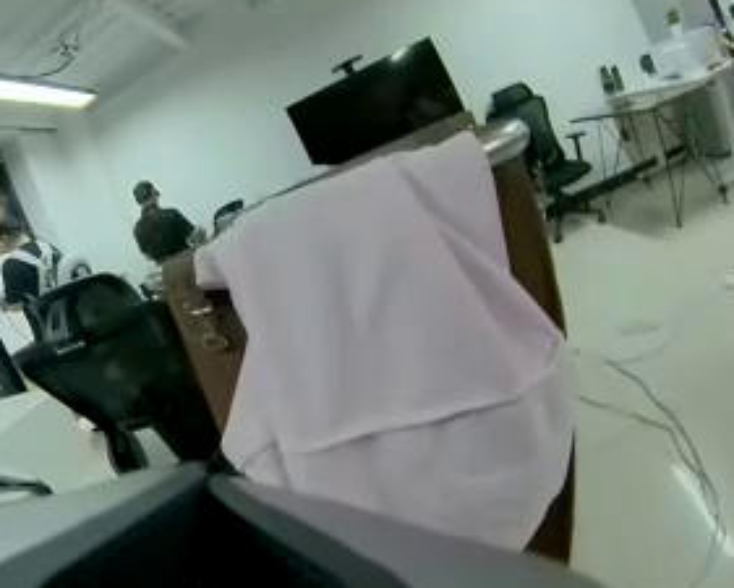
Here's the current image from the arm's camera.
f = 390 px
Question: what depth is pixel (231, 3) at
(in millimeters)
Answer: 2877

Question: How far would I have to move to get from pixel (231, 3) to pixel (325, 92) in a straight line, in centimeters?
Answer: 133.3

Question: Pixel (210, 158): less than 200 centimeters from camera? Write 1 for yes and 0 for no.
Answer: 0

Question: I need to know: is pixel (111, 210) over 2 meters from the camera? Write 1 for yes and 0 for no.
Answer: 1

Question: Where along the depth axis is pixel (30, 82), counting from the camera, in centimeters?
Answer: 164.1

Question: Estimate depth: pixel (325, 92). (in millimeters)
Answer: 2850

